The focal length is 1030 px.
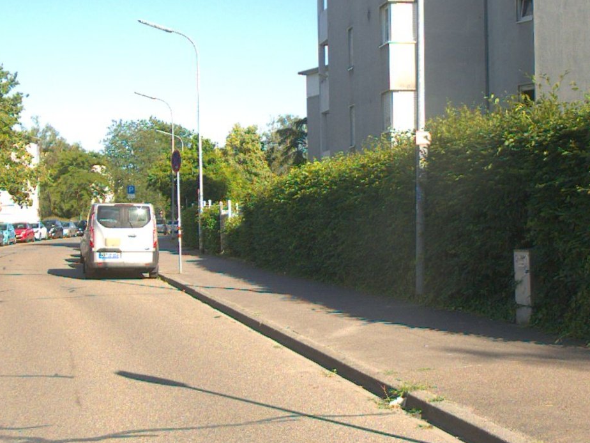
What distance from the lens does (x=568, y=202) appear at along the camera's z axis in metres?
12.1

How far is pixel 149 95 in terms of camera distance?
6489 centimetres

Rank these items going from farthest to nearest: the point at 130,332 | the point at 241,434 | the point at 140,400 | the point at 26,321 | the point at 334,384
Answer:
1. the point at 26,321
2. the point at 130,332
3. the point at 334,384
4. the point at 140,400
5. the point at 241,434

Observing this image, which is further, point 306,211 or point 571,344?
point 306,211

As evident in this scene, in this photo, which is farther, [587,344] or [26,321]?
[26,321]

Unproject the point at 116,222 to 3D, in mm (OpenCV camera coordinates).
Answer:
(-4726, 31, 27204)

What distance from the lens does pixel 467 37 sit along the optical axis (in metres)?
33.6

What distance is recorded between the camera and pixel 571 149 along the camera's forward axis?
11856 mm

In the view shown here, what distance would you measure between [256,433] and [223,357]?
414 cm

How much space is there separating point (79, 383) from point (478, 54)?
2611cm

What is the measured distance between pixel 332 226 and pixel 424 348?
1066cm

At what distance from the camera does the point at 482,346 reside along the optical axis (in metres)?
10.9

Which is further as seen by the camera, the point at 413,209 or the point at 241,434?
the point at 413,209

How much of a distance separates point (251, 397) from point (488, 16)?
2674 centimetres

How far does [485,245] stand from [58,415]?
765 cm

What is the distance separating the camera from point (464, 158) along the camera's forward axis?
1499cm

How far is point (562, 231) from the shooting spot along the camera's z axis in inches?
467

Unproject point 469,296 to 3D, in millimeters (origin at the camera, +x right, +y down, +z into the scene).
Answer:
(2521, 1038, 14924)

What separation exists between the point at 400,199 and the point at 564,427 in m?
10.1

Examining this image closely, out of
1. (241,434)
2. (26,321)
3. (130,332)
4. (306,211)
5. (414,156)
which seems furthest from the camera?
(306,211)

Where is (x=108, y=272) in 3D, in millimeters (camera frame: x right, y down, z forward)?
(-5495, 1435, 30297)

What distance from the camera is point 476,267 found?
48.6 ft

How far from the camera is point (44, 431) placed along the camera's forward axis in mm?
7533
